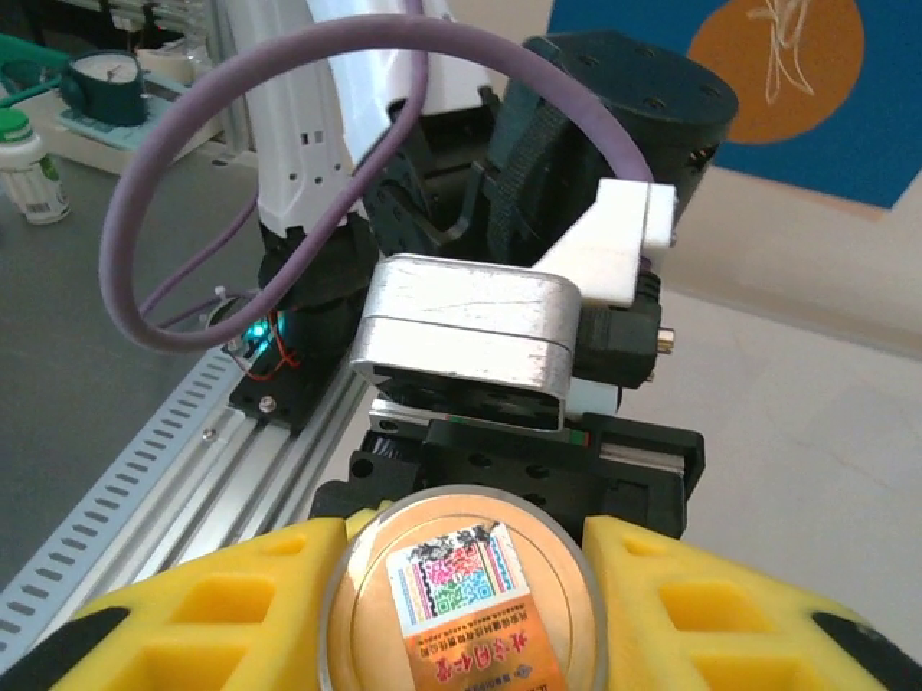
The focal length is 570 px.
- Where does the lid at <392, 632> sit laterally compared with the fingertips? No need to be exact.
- Left: 1 cm
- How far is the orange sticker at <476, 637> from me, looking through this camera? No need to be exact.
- 7 cm
